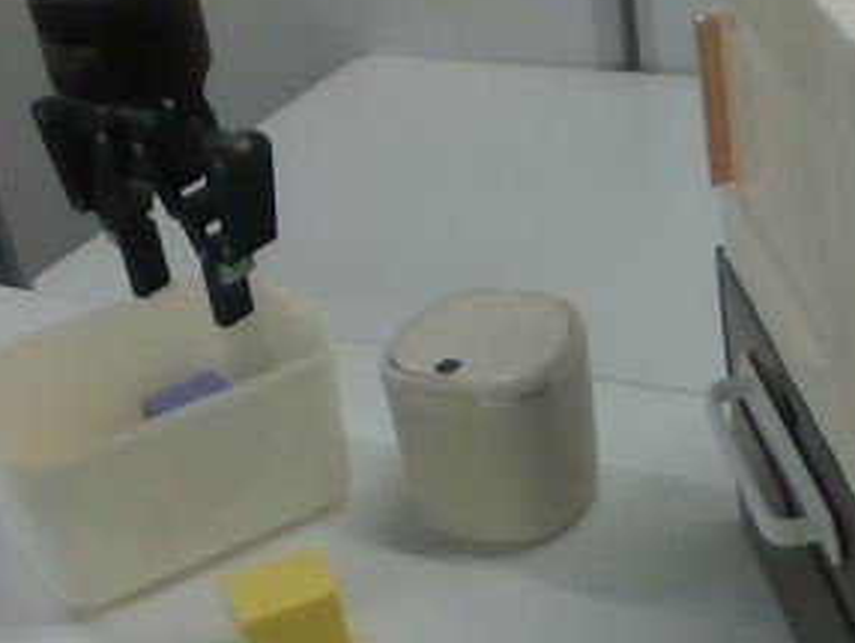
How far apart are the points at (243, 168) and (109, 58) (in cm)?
7.5
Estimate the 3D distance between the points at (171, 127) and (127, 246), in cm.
10.1
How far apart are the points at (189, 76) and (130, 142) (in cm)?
4.5
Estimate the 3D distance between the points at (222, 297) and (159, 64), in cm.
12.1
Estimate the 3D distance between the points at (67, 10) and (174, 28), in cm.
4.7
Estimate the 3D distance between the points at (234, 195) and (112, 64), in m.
0.078
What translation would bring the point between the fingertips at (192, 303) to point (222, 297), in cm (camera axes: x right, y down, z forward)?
2.2, 0.1, -3.6
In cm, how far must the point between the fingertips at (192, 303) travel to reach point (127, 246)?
4.3
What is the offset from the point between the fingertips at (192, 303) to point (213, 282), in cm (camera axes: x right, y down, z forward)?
1.8, -0.6, -4.1
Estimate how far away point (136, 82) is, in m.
0.810
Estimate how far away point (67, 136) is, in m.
0.888
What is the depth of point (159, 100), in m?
0.819
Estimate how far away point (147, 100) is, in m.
0.816
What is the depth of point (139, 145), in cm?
83.9
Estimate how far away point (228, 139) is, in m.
0.827
